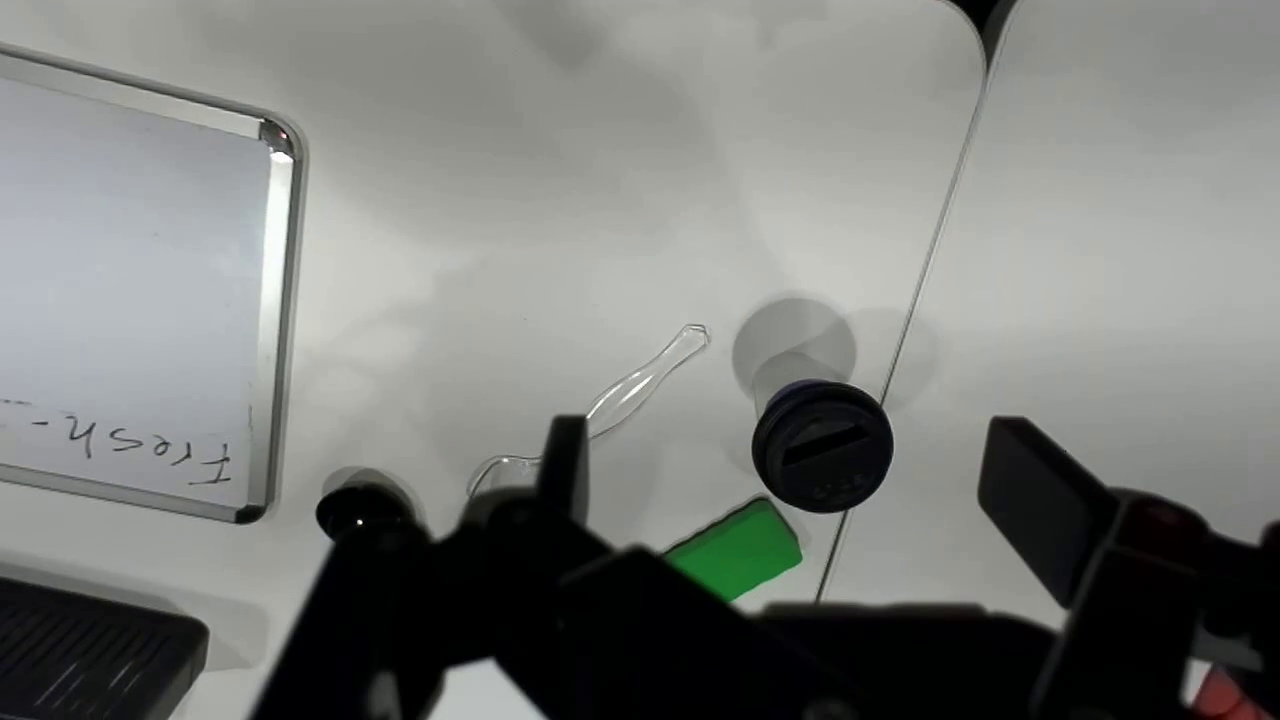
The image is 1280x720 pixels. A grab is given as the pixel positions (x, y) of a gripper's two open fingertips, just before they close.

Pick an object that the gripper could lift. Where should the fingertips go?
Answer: [[745, 467], [883, 395]]

